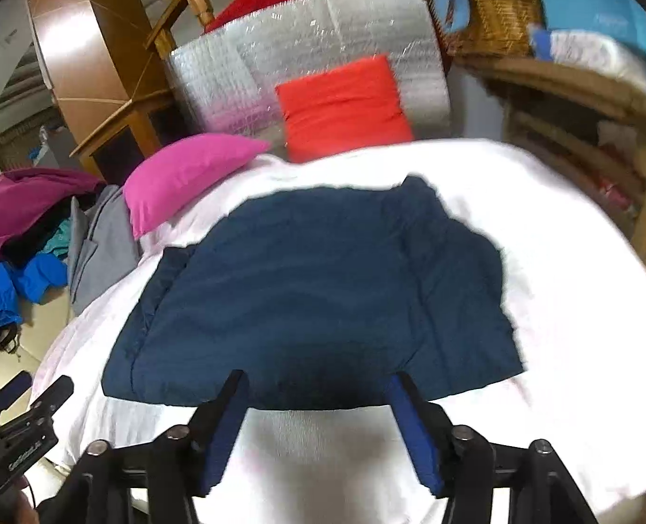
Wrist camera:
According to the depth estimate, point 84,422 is 29 cm from the camera.
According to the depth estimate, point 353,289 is 26 cm from the camera.
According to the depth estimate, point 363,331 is 23 cm from the camera.
